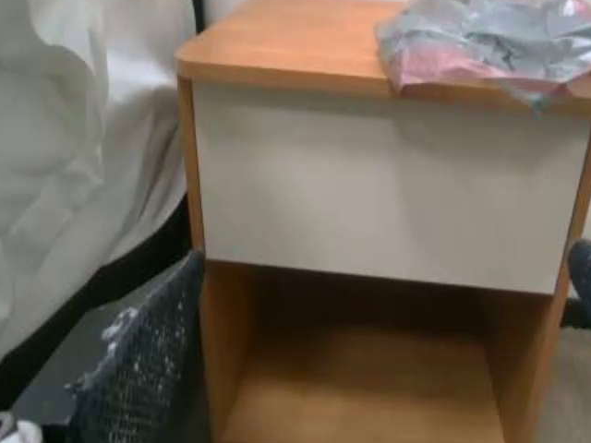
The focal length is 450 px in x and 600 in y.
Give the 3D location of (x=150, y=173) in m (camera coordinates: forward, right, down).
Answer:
(0.509, -0.154, -0.039)

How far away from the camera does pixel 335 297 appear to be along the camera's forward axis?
2.596 feet

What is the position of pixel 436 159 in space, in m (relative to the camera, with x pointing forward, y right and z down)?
(0.424, 0.137, -0.045)

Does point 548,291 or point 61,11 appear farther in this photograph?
point 548,291

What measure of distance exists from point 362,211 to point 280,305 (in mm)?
353

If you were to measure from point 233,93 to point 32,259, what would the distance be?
0.676 ft

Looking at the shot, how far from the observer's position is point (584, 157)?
393 millimetres

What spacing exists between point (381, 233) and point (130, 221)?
253 millimetres

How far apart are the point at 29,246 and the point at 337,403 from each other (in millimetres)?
447

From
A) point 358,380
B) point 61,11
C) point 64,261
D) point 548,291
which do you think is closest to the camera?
point 61,11

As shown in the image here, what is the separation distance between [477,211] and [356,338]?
0.33 m

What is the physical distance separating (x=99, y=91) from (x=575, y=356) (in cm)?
79.8

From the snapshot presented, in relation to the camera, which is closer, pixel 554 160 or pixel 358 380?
pixel 554 160

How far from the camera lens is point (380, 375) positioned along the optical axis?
26.21 inches

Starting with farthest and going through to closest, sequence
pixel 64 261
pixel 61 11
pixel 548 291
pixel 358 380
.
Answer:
pixel 358 380, pixel 548 291, pixel 64 261, pixel 61 11

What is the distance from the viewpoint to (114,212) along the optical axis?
0.44 m

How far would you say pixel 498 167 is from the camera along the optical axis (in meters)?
0.41

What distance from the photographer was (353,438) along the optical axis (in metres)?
0.59

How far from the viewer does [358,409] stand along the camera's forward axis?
625mm

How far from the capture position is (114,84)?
443 mm

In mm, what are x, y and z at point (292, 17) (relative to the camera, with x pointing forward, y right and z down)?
(565, -2, -191)

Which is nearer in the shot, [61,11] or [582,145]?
[61,11]

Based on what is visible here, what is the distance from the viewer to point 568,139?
39.1 cm
